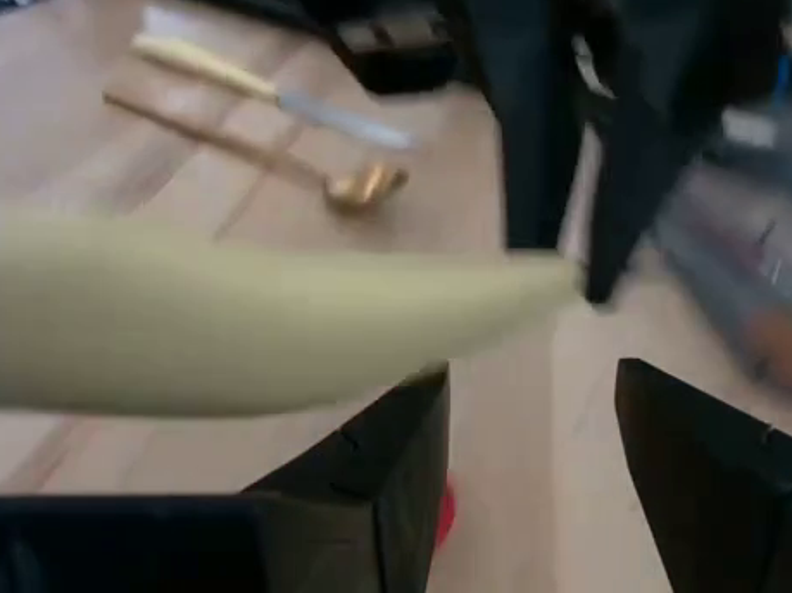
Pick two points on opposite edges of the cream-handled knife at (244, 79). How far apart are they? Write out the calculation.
True size ≈ 22.5 cm
Endpoints: (135, 38), (413, 144)
Size in the image = √((413 − 135)² + (144 − 38)²) = 298 px
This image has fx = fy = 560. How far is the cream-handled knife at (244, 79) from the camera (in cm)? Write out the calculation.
Distance = focal length × true size ÷ size in the image = 560 × 22.5 ÷ 298 = 42.3 cm
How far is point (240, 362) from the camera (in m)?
0.065
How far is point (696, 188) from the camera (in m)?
0.459
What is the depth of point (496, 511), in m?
0.228
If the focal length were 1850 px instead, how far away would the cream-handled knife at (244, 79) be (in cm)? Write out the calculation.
Distance = focal length × true size ÷ size in the image = 1850 × 22.5 ÷ 298 = 139.7 cm
